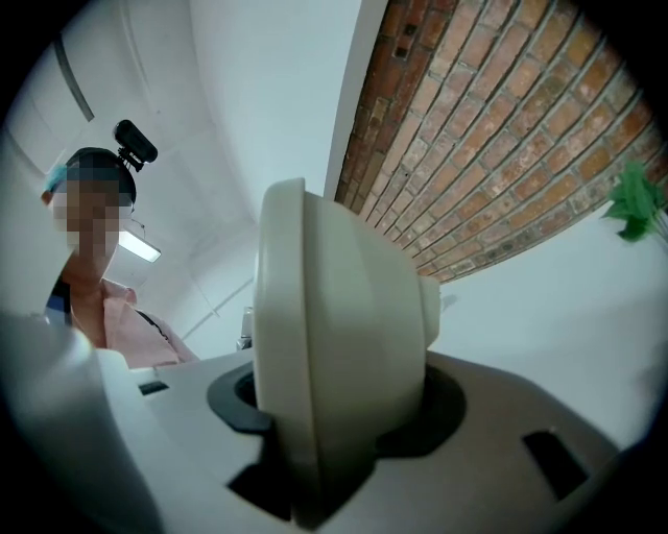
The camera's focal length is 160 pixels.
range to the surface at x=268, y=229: 6 centimetres
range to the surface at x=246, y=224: 248 centimetres
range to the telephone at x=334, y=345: 6 centimetres
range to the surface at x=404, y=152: 41 centimetres
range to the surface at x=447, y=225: 47 centimetres
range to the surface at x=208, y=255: 221 centimetres
